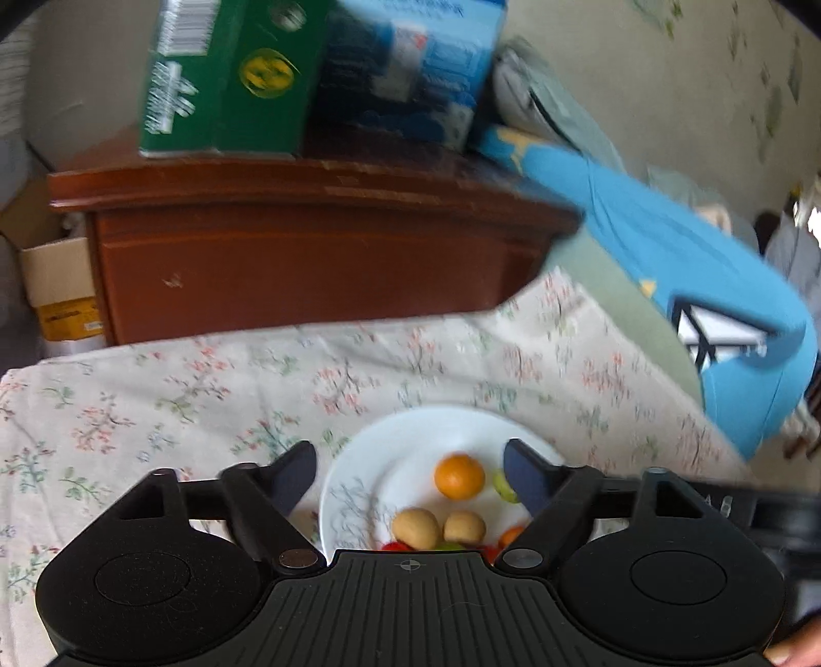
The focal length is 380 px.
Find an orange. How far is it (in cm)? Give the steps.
Pixel: (460, 476)
Opposite edges: (442, 494), (477, 459)
Size in pixels = √((477 - 442)² + (494 - 459)²) = 49 px
True size ≈ 3.4 cm
Depth = focal length · true size / size in pixels = 380 · 3.4 / 49 = 26.4 cm
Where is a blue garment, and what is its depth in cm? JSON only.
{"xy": [693, 288], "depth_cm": 27.6}
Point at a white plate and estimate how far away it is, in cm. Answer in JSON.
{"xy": [411, 436], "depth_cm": 28.4}
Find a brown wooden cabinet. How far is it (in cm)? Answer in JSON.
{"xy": [308, 247], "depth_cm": 28.9}
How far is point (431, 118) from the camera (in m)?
0.45
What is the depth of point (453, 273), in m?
0.38
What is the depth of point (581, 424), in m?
0.35
